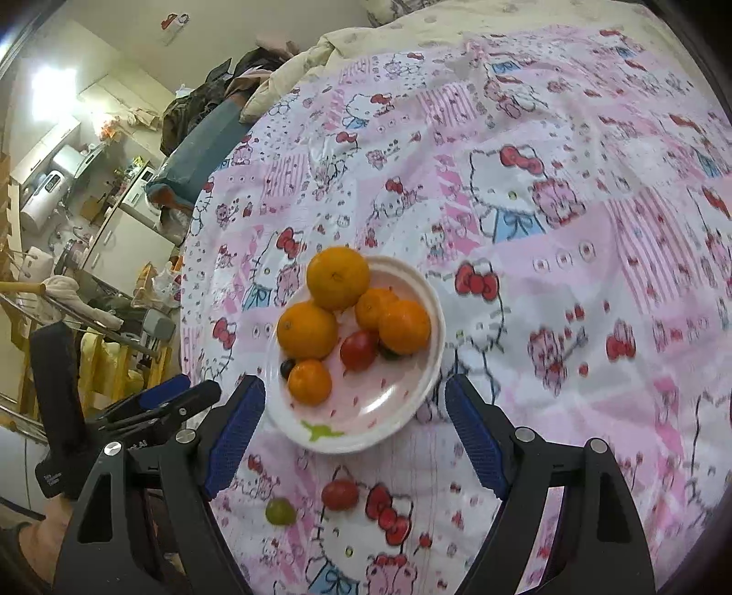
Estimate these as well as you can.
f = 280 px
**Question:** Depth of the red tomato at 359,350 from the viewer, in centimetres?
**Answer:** 24.7

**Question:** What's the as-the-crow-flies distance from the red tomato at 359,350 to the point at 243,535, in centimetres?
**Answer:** 26.1

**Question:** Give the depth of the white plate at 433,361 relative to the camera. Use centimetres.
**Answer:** 20.8

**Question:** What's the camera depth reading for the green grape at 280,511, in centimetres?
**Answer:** 21.3

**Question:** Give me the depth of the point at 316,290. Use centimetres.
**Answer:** 26.7

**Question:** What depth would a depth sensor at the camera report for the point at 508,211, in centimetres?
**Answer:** 23.2

